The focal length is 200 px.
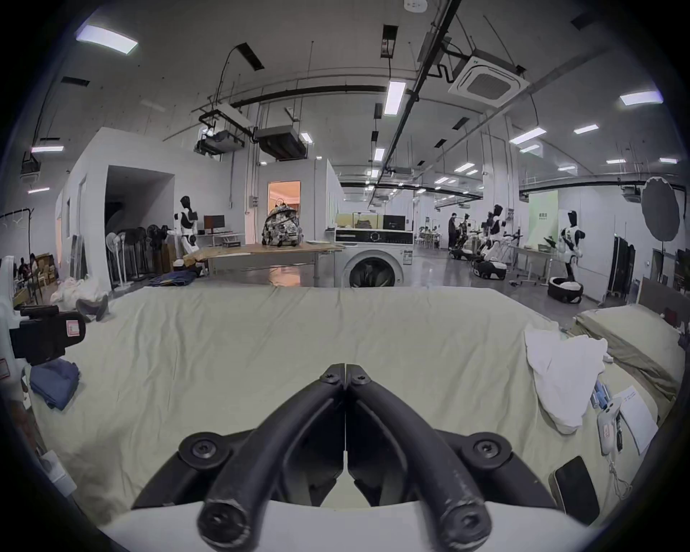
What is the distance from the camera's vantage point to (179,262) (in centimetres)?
299.4

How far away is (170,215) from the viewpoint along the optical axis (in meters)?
3.598

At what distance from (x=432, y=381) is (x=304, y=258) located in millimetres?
1221

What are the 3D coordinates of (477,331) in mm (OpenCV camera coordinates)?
(410, 170, 530)

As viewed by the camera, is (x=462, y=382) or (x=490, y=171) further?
(x=490, y=171)

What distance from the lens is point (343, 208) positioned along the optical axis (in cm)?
813.3

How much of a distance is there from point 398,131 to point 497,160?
11.070 feet

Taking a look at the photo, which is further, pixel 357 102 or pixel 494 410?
pixel 357 102

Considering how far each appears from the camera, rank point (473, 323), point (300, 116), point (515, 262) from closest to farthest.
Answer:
point (473, 323), point (515, 262), point (300, 116)

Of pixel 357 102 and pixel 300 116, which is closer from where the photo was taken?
pixel 357 102

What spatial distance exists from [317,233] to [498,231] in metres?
5.048

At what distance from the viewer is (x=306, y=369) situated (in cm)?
40.4

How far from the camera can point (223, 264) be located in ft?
3.320

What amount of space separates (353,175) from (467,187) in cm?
475.7

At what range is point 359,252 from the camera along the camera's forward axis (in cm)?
147.1

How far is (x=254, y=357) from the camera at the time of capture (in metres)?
0.426

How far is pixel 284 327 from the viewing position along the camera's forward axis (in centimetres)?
58.1

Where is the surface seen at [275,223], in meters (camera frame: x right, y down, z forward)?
(-0.473, -0.358, 1.306)

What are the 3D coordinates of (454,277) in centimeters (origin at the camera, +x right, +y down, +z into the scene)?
(226.9, 3.8, 384.5)

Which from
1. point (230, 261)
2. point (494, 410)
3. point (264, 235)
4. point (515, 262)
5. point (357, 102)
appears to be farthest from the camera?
point (357, 102)

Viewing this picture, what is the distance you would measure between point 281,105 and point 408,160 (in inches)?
211.60

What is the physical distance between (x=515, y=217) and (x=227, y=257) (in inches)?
289.25

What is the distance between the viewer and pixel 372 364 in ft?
1.396
